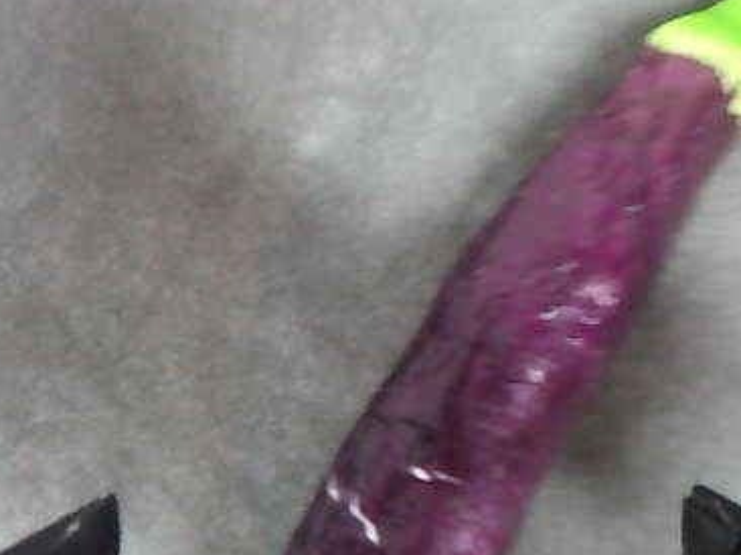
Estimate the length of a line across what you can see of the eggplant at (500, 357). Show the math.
Physical span: about 3.3 cm
Edges: (425, 318), (582, 401)
Span in the image = sqrt((582 - 425)^2 + (401 - 318)^2) = 178 px
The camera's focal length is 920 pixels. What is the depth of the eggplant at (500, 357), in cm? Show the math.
Depth = focal length * physical span / span in the image = 920 * 3.3 / 178 = 17.1 cm
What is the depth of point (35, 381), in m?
0.222
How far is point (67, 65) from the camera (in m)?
0.224
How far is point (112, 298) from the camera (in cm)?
21.8
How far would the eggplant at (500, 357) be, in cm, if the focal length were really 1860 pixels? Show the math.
Depth = focal length * physical span / span in the image = 1860 * 3.3 / 178 = 34.5 cm
